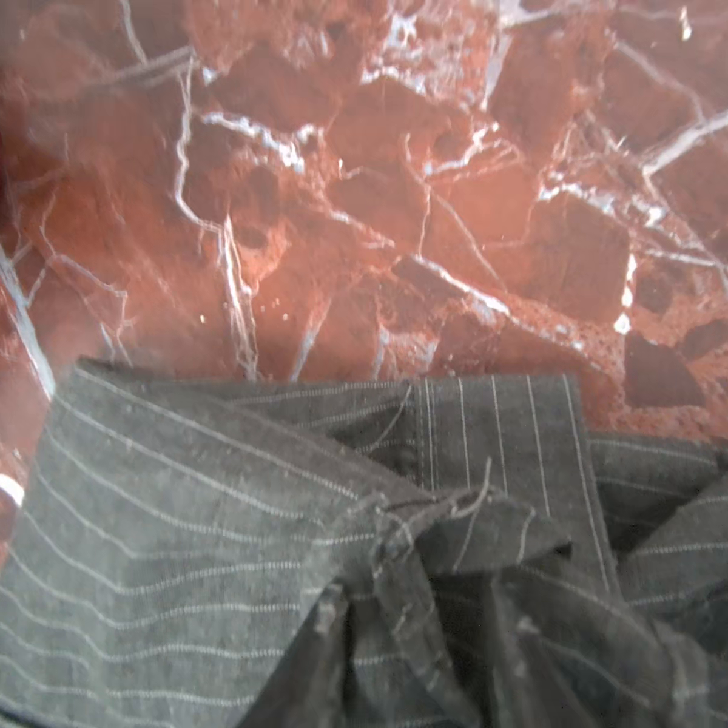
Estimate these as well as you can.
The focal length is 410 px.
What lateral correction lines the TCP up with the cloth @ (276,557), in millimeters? 30 to the left
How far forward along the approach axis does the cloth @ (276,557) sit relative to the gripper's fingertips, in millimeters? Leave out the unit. 5
